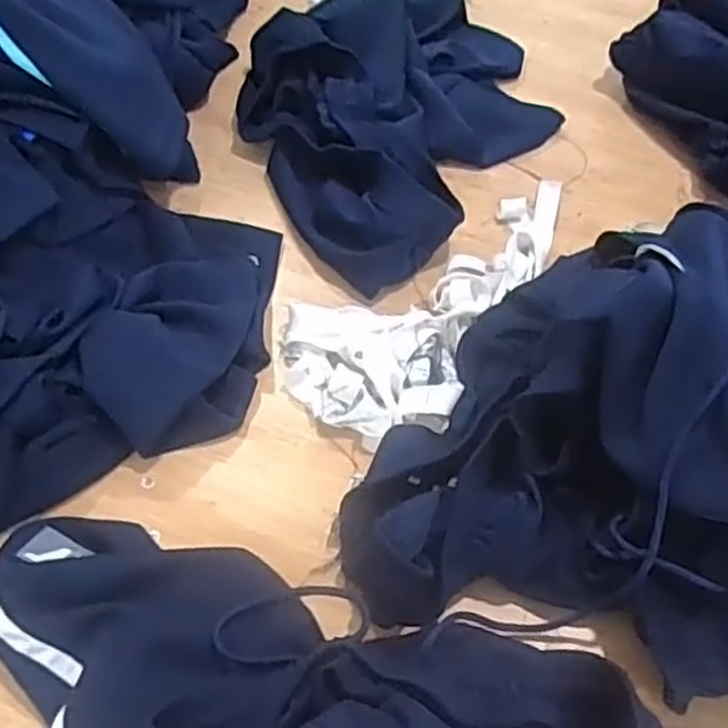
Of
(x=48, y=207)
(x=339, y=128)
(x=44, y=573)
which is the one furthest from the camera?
(x=339, y=128)

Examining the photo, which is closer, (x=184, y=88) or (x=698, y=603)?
(x=698, y=603)

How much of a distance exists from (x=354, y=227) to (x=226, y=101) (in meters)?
0.284

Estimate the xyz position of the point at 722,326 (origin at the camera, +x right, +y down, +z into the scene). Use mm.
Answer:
(214, -23, 468)

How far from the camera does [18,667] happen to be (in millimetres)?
481

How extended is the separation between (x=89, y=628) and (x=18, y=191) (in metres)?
0.343

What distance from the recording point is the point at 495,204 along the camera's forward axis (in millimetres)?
766

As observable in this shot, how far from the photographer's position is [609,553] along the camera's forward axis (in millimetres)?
478

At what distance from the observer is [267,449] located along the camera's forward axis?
0.599 meters

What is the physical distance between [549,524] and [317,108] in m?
0.468

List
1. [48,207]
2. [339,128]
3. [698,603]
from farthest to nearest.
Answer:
[339,128] > [48,207] > [698,603]

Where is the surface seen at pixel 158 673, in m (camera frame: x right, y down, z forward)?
(-0.116, 0.176, 0.456)

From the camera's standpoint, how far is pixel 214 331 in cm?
63.8

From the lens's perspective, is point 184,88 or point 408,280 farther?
point 184,88

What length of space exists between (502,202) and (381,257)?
5.77 inches

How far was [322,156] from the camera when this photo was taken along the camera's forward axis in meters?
0.737

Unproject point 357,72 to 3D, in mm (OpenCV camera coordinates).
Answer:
(-5, -294, 820)

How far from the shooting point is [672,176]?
31.21 inches

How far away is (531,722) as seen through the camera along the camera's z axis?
427mm

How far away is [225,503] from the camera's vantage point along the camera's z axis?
57.2cm

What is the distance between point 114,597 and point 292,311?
10.56 inches

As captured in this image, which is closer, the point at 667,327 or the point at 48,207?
the point at 667,327

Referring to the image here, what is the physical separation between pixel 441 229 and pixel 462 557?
0.300m
